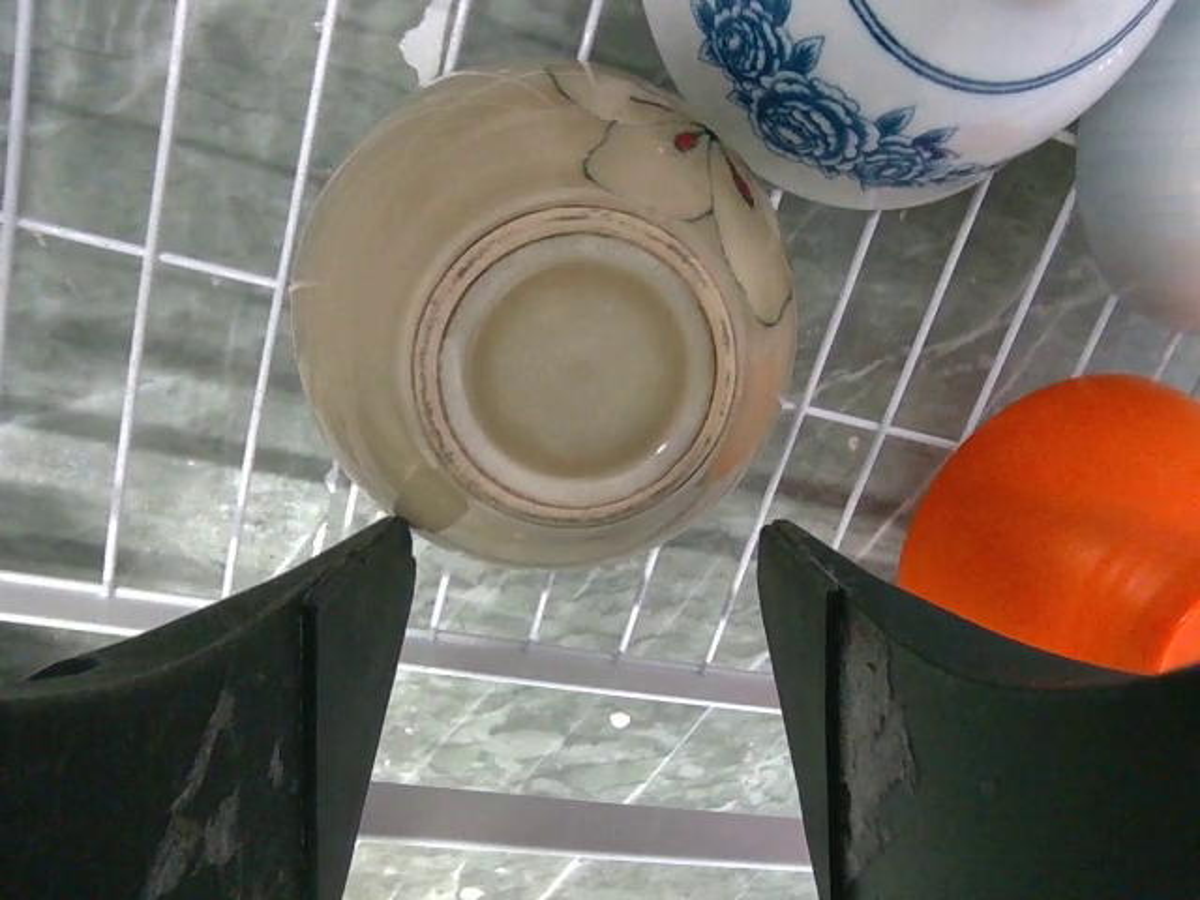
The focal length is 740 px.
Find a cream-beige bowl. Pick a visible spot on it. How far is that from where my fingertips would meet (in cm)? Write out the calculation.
Where the fingertips would meet: pixel (598, 528), depth ≈ 14.9 cm
Cream-beige bowl: pixel (544, 310), depth ≈ 12.9 cm
Forward = object depth − fingertip depth = 12.9 − 14.9 = -2.0 cm
Right of the fingertips ≈ -0.9 cm
Down from the fingertips ≈ -4.0 cm
Distance = √(forward² + right² + down²) = √((-2.0)² + (-0.9)² + (-4.0)²) = 4.6 cm
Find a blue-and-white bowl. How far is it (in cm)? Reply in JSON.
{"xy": [865, 104], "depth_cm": 13.7}
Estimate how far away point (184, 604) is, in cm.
23.0
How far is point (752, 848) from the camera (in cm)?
16.1
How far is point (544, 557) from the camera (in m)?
0.142
